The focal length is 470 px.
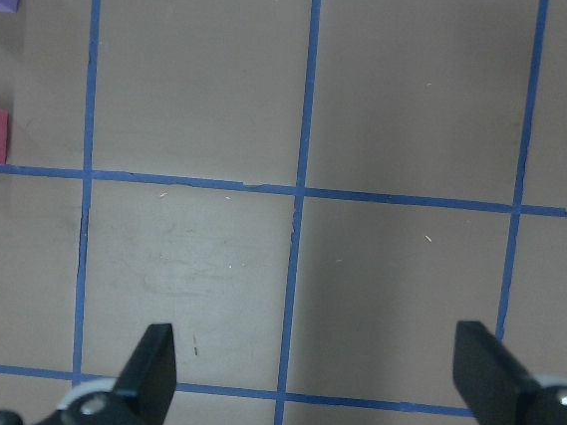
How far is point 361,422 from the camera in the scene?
21.06 inches

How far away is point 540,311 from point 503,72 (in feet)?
0.878

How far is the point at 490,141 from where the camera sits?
1.672ft

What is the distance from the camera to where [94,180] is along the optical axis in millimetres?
521

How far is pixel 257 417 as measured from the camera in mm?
537

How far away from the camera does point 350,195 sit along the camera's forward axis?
0.517m

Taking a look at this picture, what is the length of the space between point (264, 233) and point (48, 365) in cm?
29.7

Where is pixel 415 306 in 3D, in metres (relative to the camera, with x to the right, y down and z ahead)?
(0.148, 0.106, 0.524)

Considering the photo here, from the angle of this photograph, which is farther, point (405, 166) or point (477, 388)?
point (405, 166)

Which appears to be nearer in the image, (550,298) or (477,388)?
(477,388)

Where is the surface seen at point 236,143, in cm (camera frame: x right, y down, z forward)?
(-5.2, -7.6, 51.5)

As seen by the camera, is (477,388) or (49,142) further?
(49,142)

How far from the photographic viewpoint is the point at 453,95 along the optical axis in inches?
19.96

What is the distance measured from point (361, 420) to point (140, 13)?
520 mm

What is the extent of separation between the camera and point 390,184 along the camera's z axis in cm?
51.5

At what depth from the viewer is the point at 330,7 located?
503 mm

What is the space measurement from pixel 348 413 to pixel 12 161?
1.567ft

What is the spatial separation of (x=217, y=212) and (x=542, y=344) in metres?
0.395

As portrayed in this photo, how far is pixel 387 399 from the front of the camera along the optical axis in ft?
1.747

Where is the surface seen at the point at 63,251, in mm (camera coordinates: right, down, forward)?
(-251, 44, 528)

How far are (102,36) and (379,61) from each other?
0.995 feet
